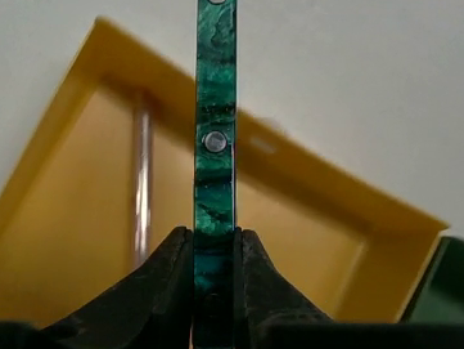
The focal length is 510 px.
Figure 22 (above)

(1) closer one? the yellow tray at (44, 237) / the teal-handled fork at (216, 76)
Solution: teal-handled fork
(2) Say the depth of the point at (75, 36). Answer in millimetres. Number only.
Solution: 264
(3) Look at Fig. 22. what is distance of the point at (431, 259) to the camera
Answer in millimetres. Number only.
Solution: 239
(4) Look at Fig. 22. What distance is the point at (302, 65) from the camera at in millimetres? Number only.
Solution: 292
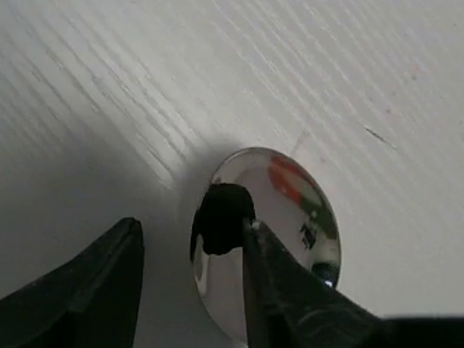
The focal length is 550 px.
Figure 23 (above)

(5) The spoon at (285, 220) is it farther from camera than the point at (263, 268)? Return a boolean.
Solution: true
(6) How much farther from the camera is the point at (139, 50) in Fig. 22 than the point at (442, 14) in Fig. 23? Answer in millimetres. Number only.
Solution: 39
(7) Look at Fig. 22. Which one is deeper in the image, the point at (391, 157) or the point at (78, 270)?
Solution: point at (391, 157)
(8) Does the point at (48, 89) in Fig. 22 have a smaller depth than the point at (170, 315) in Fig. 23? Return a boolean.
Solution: false
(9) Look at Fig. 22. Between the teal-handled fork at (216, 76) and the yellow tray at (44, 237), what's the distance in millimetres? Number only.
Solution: 150
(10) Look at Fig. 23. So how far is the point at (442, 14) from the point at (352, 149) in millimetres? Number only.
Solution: 51
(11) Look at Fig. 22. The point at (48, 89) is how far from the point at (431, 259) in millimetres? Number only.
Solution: 208
